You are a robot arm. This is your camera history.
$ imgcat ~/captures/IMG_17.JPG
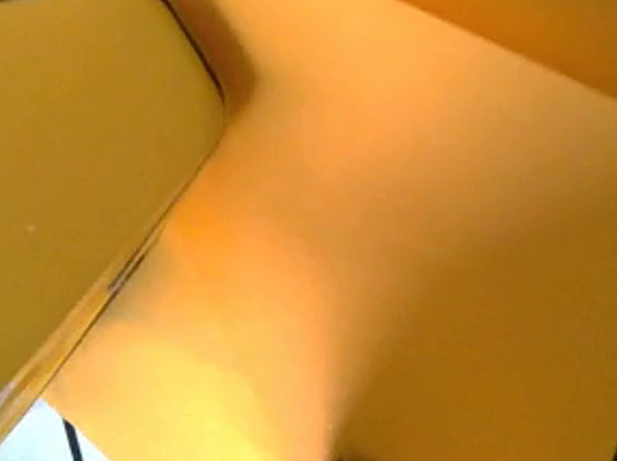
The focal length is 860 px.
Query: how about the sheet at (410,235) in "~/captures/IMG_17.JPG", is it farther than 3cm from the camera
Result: yes
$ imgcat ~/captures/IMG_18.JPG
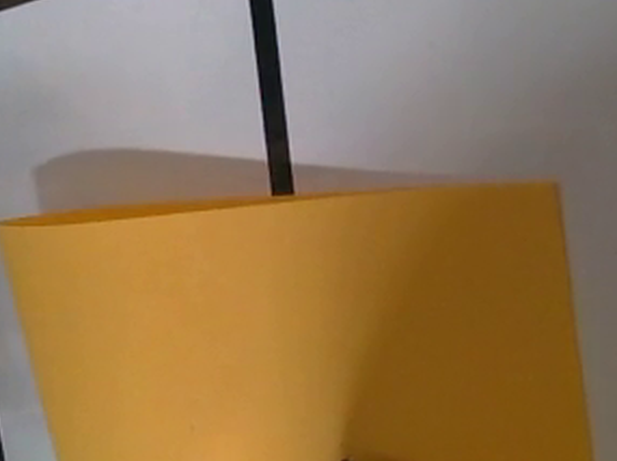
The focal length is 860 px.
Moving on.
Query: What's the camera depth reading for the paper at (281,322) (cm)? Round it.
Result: 10cm
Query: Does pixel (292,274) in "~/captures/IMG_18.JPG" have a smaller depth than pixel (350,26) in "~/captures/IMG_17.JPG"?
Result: no
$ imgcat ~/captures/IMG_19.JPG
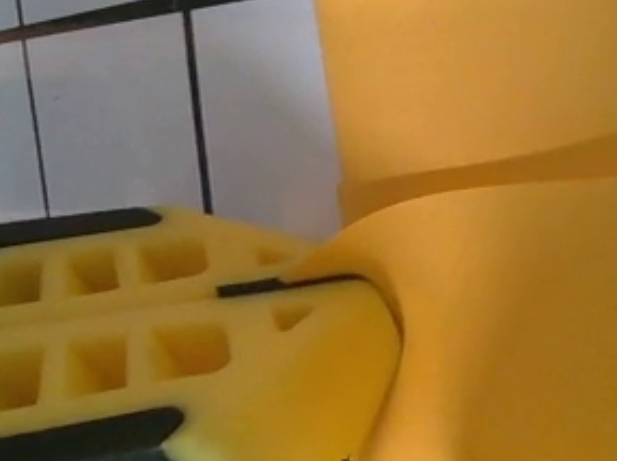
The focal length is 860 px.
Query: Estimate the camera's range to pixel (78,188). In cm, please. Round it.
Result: 23cm
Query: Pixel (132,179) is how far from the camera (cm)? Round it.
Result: 20cm
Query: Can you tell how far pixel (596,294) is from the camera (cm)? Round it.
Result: 10cm
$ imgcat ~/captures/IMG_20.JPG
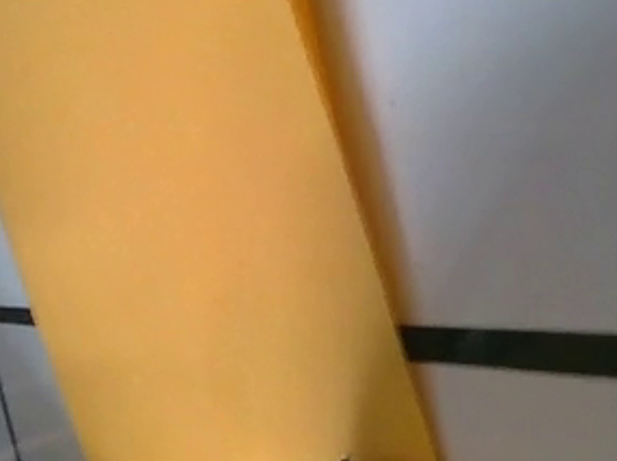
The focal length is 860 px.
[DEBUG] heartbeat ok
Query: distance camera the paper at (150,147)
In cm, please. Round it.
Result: 12cm
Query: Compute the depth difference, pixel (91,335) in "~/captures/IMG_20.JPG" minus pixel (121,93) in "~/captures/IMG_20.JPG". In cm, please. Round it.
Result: 3cm
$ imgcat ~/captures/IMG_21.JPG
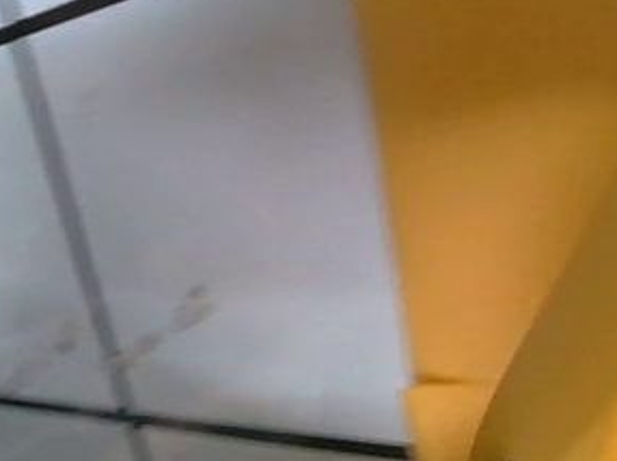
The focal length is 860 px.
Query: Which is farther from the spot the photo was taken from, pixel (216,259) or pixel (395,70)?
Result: pixel (216,259)
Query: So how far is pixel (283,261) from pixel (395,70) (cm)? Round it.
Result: 5cm
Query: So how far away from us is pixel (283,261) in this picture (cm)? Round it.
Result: 17cm
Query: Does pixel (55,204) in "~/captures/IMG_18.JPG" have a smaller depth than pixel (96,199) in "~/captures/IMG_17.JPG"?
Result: no
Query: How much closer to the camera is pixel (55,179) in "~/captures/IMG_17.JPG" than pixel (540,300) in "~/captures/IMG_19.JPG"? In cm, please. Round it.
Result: 4cm
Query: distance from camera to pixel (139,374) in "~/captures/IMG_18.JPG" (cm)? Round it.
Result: 12cm
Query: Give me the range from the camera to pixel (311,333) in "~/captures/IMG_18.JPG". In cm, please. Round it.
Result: 9cm
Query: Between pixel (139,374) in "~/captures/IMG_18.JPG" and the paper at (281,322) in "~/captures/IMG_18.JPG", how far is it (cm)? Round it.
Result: 3cm
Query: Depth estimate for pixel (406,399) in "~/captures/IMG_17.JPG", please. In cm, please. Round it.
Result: 8cm
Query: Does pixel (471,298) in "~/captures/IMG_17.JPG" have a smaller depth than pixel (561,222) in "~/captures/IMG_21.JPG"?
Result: yes
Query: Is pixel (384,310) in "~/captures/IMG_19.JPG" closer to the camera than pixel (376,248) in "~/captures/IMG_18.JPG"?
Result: no
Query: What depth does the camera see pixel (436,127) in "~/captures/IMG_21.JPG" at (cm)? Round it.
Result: 14cm
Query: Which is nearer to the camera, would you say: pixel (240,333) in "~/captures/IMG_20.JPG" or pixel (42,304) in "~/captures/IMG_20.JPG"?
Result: pixel (240,333) in "~/captures/IMG_20.JPG"
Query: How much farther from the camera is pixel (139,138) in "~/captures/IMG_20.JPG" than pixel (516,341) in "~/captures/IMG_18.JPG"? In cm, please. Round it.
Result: 4cm
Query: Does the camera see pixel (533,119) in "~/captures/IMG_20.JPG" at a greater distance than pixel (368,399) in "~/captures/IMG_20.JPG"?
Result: no
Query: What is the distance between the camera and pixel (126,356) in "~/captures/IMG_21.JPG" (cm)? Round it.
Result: 21cm
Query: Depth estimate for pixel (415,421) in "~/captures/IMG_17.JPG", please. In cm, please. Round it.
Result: 8cm
